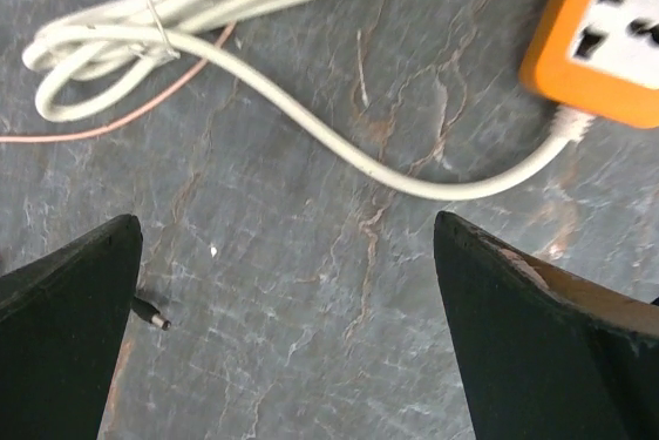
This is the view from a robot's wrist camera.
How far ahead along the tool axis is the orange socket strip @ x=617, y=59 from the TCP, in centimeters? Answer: about 5.5cm
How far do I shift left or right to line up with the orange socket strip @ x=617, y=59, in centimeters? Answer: right by 11.4cm
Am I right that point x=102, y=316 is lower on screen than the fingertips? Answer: yes
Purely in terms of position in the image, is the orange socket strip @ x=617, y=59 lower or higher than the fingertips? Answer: higher
